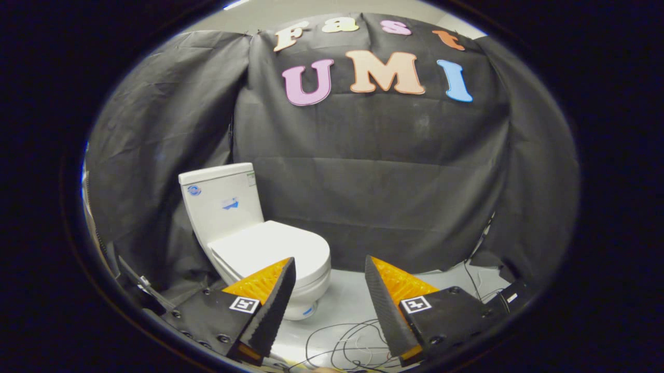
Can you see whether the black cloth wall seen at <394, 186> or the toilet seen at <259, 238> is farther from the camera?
The black cloth wall
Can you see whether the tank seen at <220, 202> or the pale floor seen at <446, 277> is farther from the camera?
The pale floor
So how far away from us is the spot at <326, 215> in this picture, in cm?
Approx. 88.2 centimetres
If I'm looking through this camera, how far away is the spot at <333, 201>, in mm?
Approx. 852 millimetres
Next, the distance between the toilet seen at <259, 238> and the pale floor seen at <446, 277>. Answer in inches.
Approx. 39.5 inches
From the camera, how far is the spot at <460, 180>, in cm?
Approx. 65.6 centimetres
